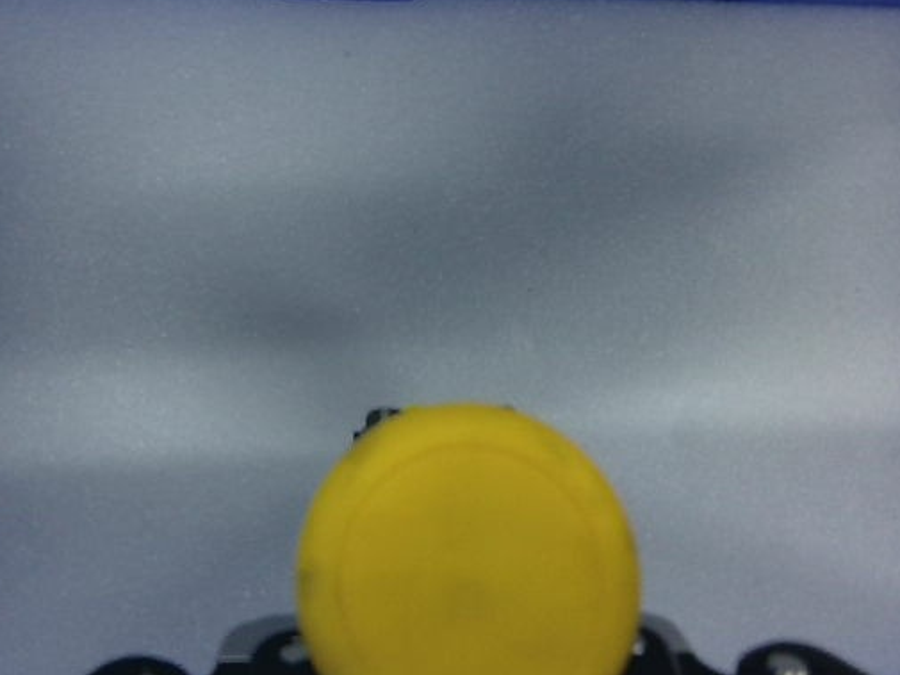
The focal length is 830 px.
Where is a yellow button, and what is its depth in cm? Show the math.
Pixel: (471, 569)
Opposite edges: (300, 555), (635, 555)
Apparent span = 635 - 300 = 335 px
Real span ≈ 4.4 cm
Depth = focal length * real span / apparent span = 830 * 4.4 / 335 = 10.9 cm
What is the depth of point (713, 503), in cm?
20.9
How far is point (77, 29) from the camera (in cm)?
19.8
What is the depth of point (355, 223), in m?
0.203
